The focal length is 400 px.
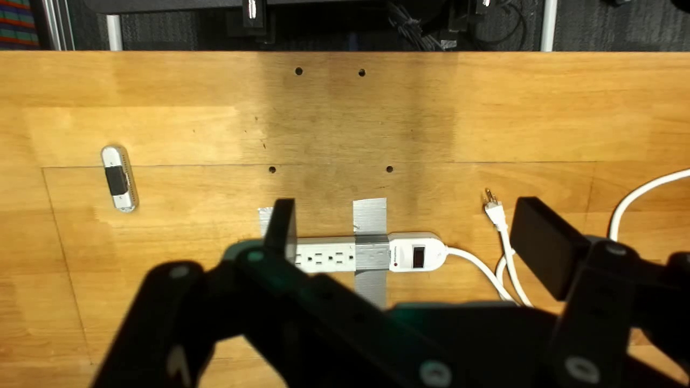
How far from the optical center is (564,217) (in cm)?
56.9

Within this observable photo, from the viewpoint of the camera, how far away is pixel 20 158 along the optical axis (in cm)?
52.5

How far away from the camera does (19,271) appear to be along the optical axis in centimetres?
57.0

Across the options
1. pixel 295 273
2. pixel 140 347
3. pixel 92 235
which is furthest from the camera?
pixel 92 235

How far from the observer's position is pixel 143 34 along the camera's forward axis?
130.1 centimetres

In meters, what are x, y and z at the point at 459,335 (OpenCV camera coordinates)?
(0.024, 0.030, 0.085)

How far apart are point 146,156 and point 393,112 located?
1.096ft

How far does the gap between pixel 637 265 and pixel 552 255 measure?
0.078 feet

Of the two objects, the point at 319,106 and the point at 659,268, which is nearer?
the point at 659,268

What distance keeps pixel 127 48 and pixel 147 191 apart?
39.73 inches

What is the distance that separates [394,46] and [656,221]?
0.912 meters

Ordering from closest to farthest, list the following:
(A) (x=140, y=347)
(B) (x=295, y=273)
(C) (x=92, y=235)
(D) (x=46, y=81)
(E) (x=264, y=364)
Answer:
(A) (x=140, y=347)
(B) (x=295, y=273)
(D) (x=46, y=81)
(C) (x=92, y=235)
(E) (x=264, y=364)

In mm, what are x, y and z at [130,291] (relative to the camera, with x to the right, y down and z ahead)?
(-318, 141, 584)

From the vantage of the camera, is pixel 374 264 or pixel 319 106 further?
pixel 374 264

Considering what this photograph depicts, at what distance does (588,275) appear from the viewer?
3.89 inches

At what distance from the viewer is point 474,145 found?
0.536 meters

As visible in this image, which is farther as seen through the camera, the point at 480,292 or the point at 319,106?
the point at 480,292

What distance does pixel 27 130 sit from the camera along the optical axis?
0.514 m

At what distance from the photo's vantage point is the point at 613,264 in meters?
0.112

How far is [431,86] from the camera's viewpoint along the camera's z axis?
0.513 meters

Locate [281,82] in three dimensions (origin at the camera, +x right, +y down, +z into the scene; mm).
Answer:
(-83, -145, 507)

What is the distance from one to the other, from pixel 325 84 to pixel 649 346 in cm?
64.7

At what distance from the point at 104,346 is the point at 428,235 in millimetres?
520
